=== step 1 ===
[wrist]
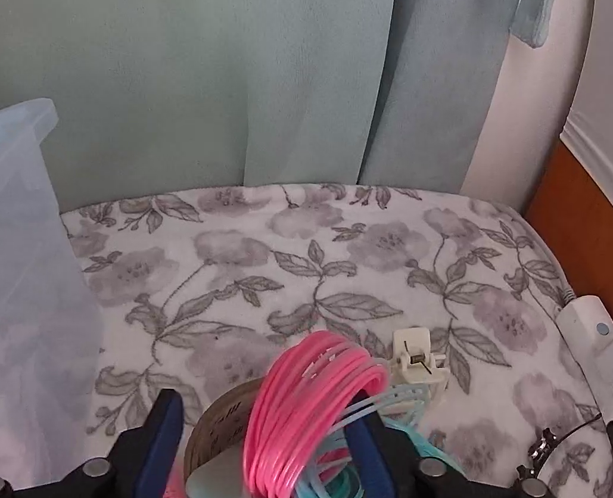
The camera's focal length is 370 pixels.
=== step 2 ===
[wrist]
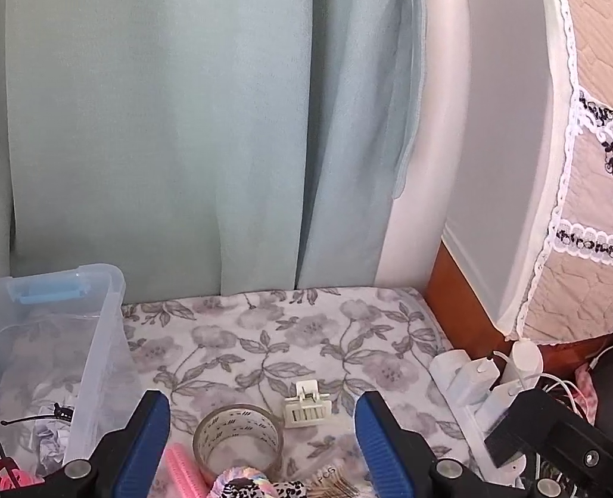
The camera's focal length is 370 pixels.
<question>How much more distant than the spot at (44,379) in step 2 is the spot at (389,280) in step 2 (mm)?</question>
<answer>224 millimetres</answer>
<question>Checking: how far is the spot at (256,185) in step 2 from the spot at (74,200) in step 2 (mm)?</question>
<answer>214 millimetres</answer>
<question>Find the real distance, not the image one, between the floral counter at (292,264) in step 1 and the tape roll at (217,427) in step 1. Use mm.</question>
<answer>162 millimetres</answer>
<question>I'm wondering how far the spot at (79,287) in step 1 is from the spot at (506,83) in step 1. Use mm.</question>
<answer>420 millimetres</answer>
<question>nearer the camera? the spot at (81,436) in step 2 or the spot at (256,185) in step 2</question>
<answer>the spot at (81,436) in step 2</answer>
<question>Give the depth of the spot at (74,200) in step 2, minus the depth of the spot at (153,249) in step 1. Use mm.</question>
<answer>68 millimetres</answer>
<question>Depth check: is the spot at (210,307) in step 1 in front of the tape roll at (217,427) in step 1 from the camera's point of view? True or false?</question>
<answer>false</answer>
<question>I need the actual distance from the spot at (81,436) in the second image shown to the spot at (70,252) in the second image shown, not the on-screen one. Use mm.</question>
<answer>299 millimetres</answer>
